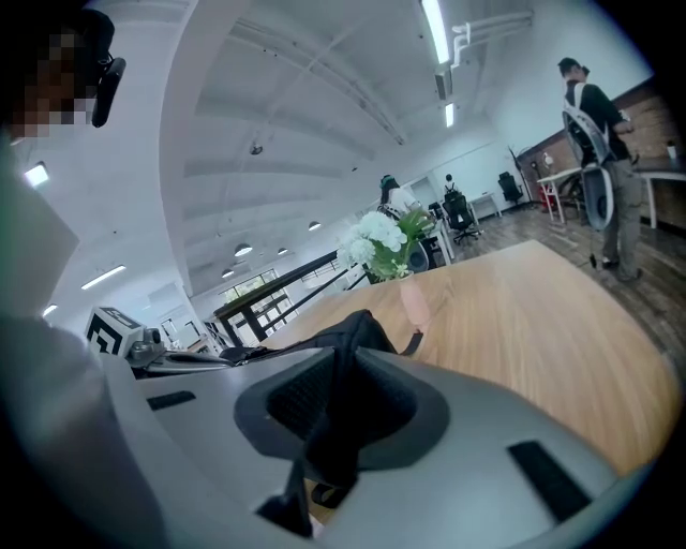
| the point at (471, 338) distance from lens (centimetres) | 25 |
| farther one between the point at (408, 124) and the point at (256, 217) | point at (256, 217) |
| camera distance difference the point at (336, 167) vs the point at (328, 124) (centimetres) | 197 |
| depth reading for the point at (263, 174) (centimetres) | 339 |
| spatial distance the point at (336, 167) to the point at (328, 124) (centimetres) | 198 |
